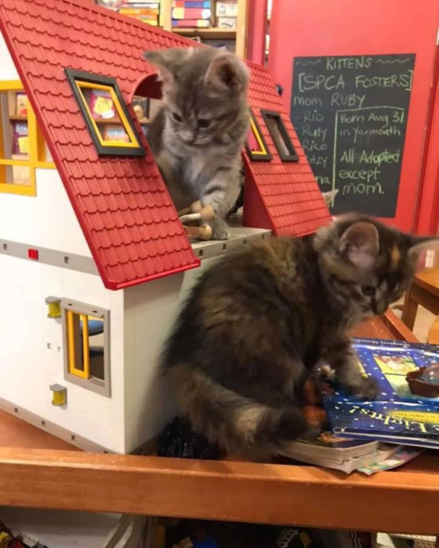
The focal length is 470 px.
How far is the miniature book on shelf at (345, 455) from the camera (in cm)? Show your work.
Edge pixels: (279, 453), (396, 446)
True size ~ 18.3 cm
Size in pixels = sqrt((396 - 279)**2 + (453 - 446)**2) = 117 px
Depth = focal length * true size / size in pixels = 470 * 18.3 / 117 = 73.5 cm
